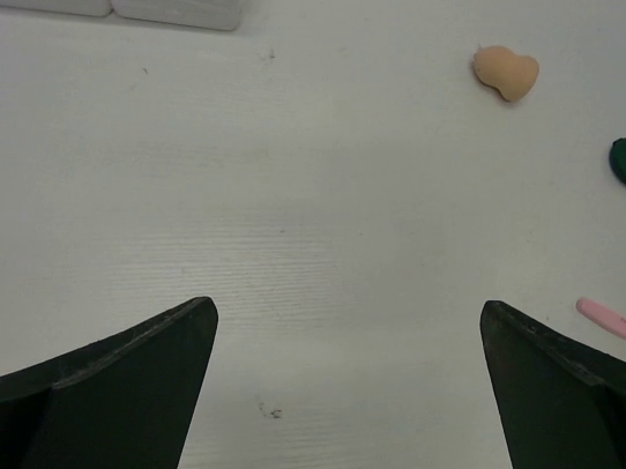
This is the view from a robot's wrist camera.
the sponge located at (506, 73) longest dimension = 56 mm
